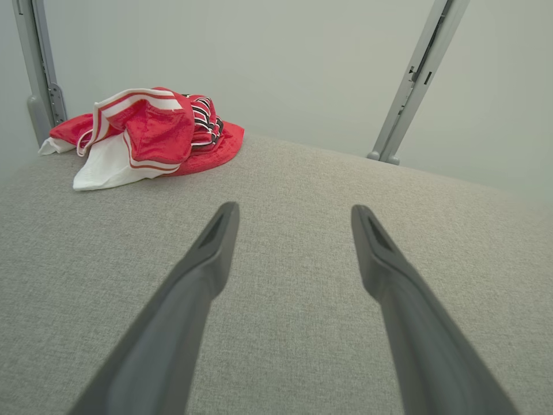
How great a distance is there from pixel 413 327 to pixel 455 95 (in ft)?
3.01

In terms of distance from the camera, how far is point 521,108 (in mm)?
767

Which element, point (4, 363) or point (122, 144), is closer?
point (4, 363)

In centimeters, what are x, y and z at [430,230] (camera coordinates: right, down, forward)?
(19.3, 2.9, 34.7)

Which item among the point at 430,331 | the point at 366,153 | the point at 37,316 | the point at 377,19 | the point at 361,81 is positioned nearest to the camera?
the point at 430,331

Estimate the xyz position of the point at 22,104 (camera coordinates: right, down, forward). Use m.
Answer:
(-0.618, -0.251, 0.667)

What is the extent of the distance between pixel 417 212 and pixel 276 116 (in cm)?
56.8

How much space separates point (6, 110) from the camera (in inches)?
24.81

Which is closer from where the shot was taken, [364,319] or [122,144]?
[364,319]

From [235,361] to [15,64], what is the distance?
0.83m

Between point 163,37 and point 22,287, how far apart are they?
0.73 metres

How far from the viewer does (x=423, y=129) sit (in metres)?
0.83

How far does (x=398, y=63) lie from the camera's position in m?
0.73

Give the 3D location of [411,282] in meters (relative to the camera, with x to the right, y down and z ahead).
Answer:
(0.035, 0.020, 0.072)

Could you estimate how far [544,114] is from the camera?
0.77 m

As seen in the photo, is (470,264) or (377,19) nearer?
(470,264)

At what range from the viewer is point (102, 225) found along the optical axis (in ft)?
0.87

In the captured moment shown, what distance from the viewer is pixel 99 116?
0.29 metres

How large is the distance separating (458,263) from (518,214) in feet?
0.82

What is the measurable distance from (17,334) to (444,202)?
497mm

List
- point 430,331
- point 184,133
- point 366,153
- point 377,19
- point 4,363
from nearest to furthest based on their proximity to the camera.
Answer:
1. point 430,331
2. point 4,363
3. point 184,133
4. point 377,19
5. point 366,153

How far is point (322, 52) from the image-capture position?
722 millimetres

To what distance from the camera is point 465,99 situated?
2.516 feet
